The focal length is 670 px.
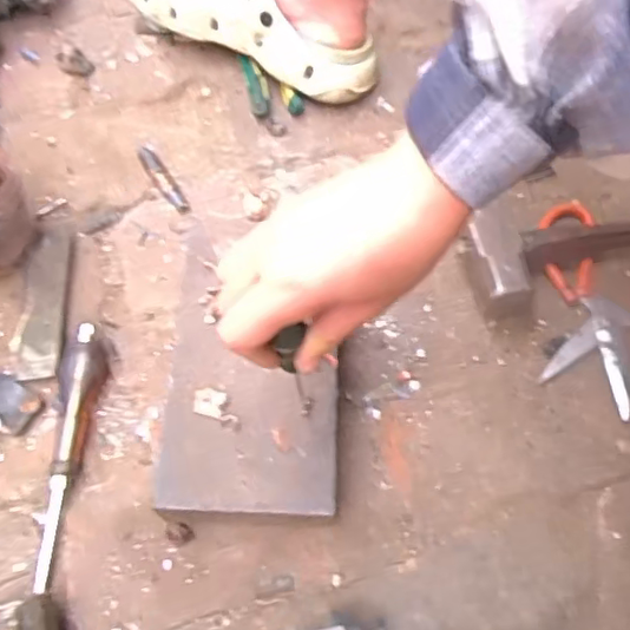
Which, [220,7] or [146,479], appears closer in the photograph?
[146,479]

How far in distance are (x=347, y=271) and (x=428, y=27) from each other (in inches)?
19.67

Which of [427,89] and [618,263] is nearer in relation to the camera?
[427,89]

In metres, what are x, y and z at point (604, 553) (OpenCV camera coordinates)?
(0.213, 0.176, 0.494)

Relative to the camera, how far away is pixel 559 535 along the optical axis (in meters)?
0.499

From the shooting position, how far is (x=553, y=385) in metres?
0.539

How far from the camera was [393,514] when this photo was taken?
495 millimetres

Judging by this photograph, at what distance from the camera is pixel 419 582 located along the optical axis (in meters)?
0.474

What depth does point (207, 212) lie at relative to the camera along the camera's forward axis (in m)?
0.599

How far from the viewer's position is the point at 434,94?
29.5 cm

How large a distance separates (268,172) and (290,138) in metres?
0.042

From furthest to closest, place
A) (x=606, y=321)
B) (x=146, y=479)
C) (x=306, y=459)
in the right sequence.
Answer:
1. (x=606, y=321)
2. (x=146, y=479)
3. (x=306, y=459)

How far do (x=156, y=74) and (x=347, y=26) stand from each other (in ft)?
0.634

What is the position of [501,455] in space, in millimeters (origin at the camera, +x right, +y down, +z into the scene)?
(144, 108, 516)

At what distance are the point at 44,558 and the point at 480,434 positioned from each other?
1.081 feet

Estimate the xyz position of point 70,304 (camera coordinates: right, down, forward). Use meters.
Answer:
(-0.199, -0.008, 0.546)

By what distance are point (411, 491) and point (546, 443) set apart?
0.380ft

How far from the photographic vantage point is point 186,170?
2.027 ft

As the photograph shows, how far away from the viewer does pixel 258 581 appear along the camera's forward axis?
469mm

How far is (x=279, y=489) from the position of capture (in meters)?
0.439

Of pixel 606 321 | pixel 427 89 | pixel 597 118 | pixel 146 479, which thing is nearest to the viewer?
pixel 597 118

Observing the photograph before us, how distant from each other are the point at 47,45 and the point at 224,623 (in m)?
0.553

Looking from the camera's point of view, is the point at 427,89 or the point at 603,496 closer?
the point at 427,89
